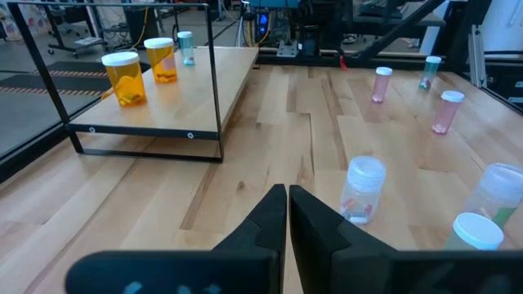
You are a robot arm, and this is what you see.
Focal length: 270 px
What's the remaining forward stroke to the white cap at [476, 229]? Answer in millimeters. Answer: roughly 53 millimeters
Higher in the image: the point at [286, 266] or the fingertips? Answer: the fingertips
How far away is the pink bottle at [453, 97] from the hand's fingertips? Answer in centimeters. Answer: roughly 36 centimeters
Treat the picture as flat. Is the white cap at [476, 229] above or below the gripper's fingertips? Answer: below
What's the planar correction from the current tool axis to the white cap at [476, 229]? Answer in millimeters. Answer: right 134 millimeters; down 56 millimeters
